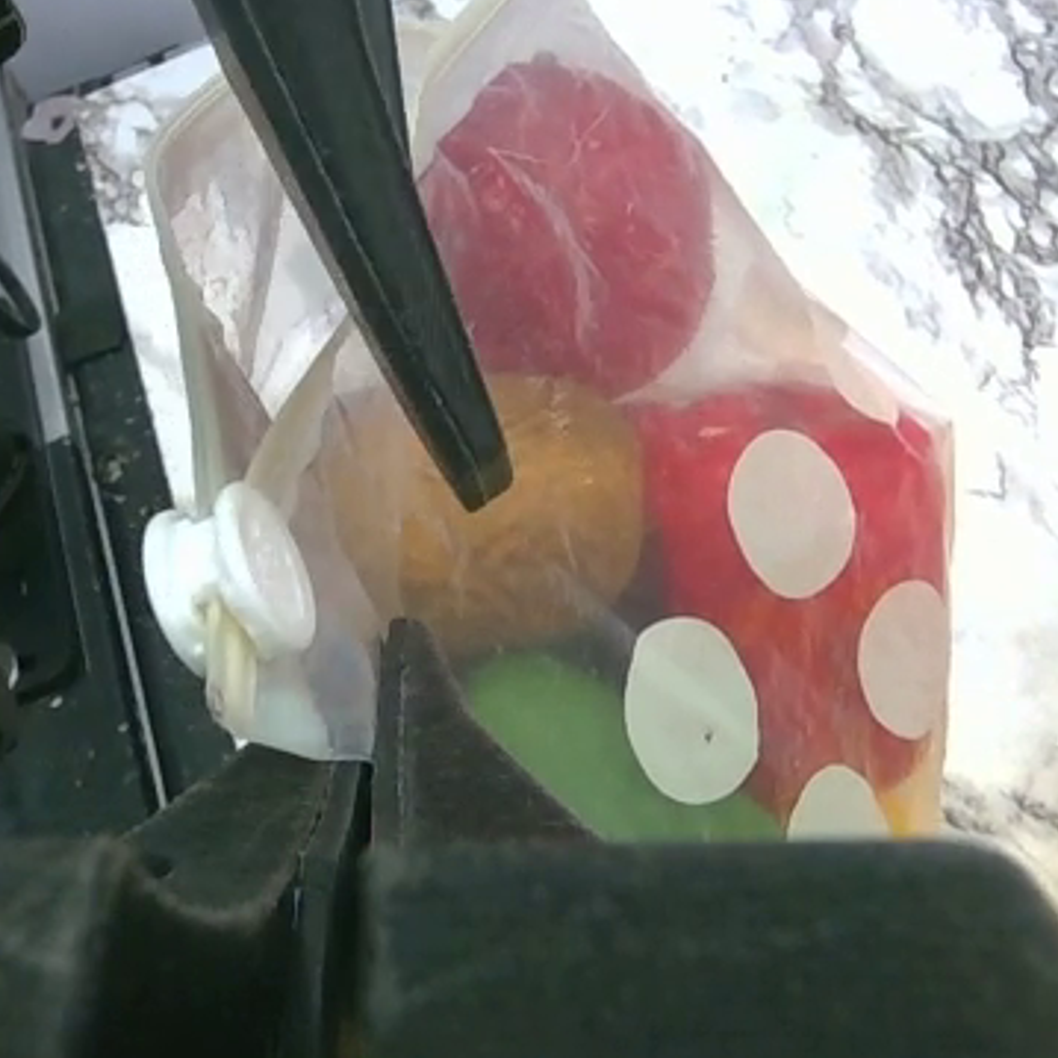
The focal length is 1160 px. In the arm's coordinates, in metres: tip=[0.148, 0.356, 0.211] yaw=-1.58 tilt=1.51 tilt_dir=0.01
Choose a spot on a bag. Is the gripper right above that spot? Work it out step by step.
Bag: at (694, 620)
Spot straight below the gripper: (565, 999)
Error right in the picture ≈ 0.041 m
Error up in the picture ≈ 0.022 m
Picture right, in the arm's axes = (cos(yaw), sin(yaw)) = (cos(-1.58), sin(-1.58)) = (-0.009, -1.000)
Picture up, in the arm's axes = (-sin(yaw), cos(yaw)) = (1.000, -0.009)
Move = error right * picture right + error up * picture up = 0.041 * (-0.009, -1.000) + 0.022 * (1.000, -0.009) = (0.022, -0.041) m
Target = tip + move = (0.148, 0.356) + (0.022, -0.041) = (0.170, 0.315) m
Distance to move = sqrt(0.022^2 + (-0.041)^2) = 0.047 m
Lined up (within 0.02 m)? 0.047 >= 0.02, so no
